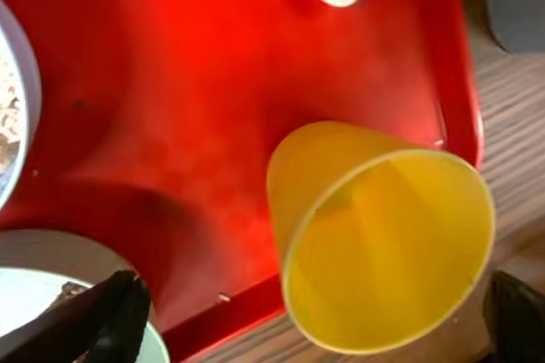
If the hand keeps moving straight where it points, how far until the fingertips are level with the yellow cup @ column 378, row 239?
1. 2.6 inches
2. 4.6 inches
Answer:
1. 2.6 inches
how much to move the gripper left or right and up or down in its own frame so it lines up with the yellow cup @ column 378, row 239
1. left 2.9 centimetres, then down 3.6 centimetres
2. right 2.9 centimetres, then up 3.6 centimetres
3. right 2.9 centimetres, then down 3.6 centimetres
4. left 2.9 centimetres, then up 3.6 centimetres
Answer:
3. right 2.9 centimetres, then down 3.6 centimetres
